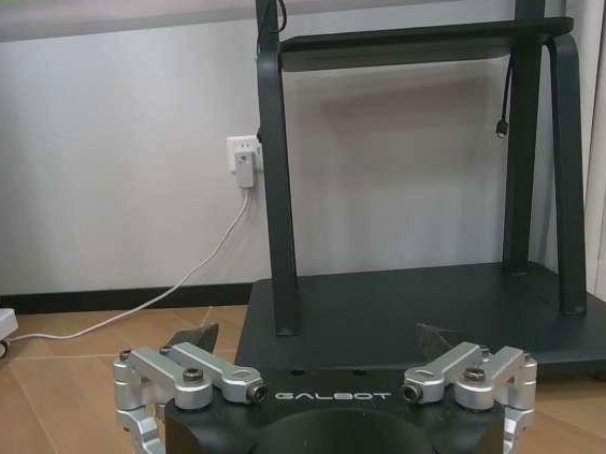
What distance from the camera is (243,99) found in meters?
0.997

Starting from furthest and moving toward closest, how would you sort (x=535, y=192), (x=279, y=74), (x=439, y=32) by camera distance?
1. (x=535, y=192)
2. (x=279, y=74)
3. (x=439, y=32)

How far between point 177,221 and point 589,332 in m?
0.902

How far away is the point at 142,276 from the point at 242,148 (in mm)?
436

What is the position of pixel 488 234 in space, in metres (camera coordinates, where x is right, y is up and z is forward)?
(0.466, -0.019, 1.063)

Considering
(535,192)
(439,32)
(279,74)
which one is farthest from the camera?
(535,192)

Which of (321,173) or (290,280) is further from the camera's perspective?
(321,173)

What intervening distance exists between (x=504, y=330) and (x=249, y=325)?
46.1 centimetres

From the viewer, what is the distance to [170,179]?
1.046 meters

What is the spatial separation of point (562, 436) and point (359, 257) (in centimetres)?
58.0

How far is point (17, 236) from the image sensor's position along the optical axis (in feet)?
3.575

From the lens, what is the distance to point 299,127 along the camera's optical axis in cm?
100.9

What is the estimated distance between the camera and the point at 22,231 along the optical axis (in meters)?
1.086

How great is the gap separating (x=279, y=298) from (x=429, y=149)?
0.536 metres

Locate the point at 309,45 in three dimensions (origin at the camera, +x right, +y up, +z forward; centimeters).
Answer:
(1.1, 29.4, 68.7)

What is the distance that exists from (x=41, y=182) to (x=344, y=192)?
766mm

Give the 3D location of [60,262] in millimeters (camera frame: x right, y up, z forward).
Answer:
(-647, -95, 1106)

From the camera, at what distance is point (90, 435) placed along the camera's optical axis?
2.162 ft

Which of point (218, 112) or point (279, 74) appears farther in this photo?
point (218, 112)

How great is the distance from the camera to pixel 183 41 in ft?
3.178

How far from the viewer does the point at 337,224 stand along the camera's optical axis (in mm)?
1062

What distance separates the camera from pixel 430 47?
74.8 cm

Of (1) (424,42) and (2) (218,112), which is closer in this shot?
(1) (424,42)
